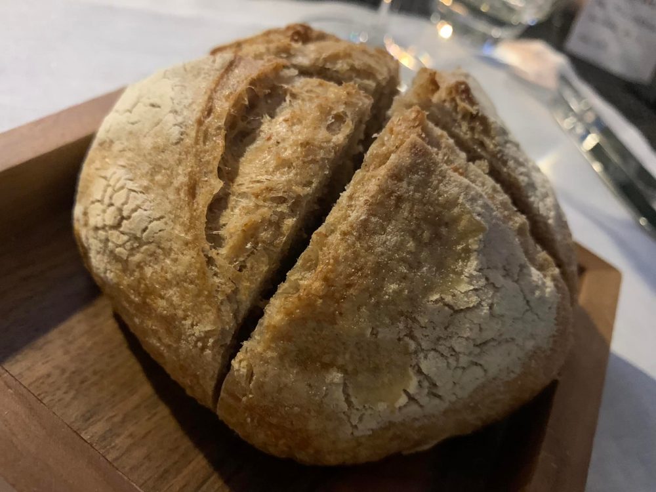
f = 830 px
is the crusty bread loaf at (365, 277) thinner than 0.07m across
Return a boolean. False
